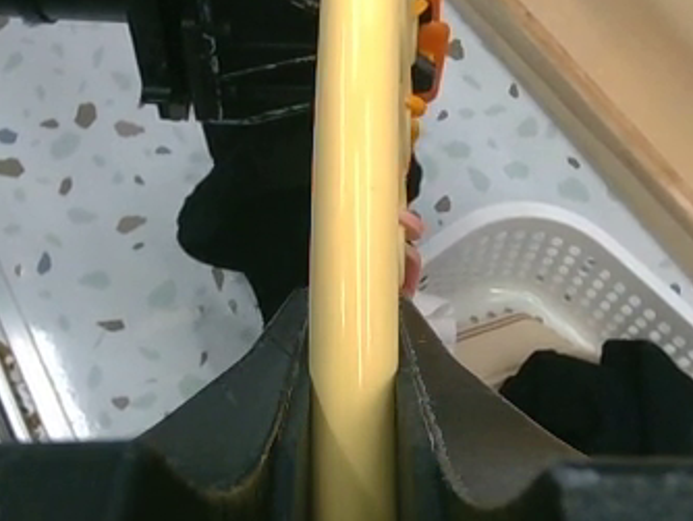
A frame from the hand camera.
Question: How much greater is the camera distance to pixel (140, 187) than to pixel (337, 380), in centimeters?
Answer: Approximately 47.8 cm.

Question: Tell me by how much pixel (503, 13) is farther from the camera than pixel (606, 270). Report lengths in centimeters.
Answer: Approximately 9.5 cm.

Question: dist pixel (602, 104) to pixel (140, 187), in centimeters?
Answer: Approximately 32.9 cm.

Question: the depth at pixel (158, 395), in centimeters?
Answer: Approximately 53.2 cm.

